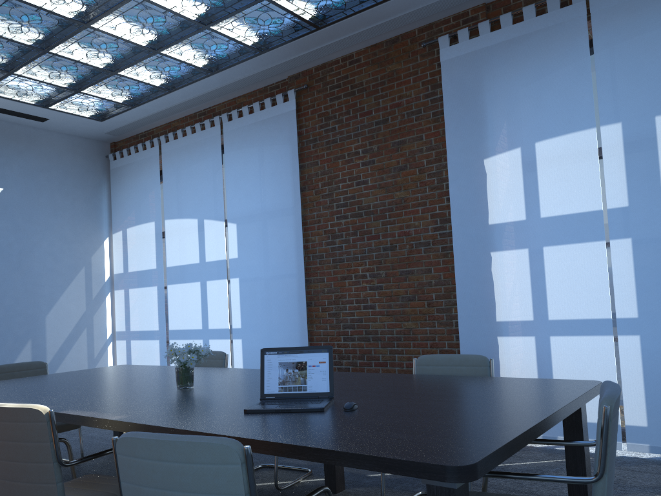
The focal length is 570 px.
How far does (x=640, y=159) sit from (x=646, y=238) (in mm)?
618

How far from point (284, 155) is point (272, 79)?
0.97m

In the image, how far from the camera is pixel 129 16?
17.1 ft

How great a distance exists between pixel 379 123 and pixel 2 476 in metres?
4.60

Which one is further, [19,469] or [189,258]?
[189,258]

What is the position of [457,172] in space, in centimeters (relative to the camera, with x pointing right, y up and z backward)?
(119, 92, -535)

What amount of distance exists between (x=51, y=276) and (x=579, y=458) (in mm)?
7326

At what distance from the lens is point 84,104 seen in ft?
24.0

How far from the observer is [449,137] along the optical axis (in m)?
5.40

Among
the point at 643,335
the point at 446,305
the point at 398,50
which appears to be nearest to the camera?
the point at 643,335

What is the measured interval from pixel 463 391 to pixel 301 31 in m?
4.14

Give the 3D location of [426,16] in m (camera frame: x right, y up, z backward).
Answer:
(0.91, 2.43, -5.46)

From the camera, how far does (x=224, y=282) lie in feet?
23.7

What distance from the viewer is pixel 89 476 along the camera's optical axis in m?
3.27

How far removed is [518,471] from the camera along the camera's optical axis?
420 cm

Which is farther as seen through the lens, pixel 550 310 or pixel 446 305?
pixel 446 305

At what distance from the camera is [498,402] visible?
265 centimetres

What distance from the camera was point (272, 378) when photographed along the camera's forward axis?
9.81 feet

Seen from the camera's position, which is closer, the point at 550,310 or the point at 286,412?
the point at 286,412

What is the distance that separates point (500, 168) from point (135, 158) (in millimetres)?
5554

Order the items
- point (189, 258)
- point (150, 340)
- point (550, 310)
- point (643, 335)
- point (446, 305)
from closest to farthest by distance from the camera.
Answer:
point (643, 335) → point (550, 310) → point (446, 305) → point (189, 258) → point (150, 340)

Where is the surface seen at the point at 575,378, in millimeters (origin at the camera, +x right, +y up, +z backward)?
(2011, -886, -4695)

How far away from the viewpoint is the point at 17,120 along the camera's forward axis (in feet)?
25.3
